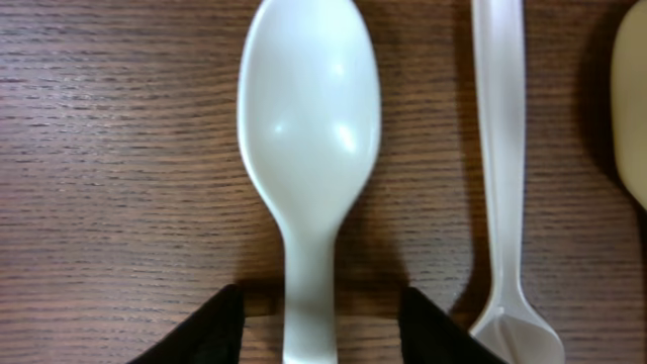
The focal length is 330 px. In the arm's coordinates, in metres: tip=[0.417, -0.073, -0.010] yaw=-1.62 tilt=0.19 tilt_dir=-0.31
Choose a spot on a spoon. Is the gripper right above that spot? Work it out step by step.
Spoon: at (308, 82)
Where the gripper would land: (319, 301)
Error right in the picture ≈ -0.002 m
Error up in the picture ≈ 0.060 m
Picture right, in the arm's axes = (cos(yaw), sin(yaw)) = (cos(-1.62), sin(-1.62)) = (-0.049, -0.999)
Picture up, in the arm's axes = (-sin(yaw), cos(yaw)) = (0.999, -0.049)
Move = error right * picture right + error up * picture up = -0.002 * (-0.049, -0.999) + 0.060 * (0.999, -0.049) = (0.060, -0.001) m
Target = tip + move = (0.417, -0.073) + (0.060, -0.001) = (0.477, -0.074) m
Distance to move = sqrt(0.060^2 + (-0.001)^2) = 0.060 m
Lined up (within 0.02 m)? 0.060 >= 0.02, so no
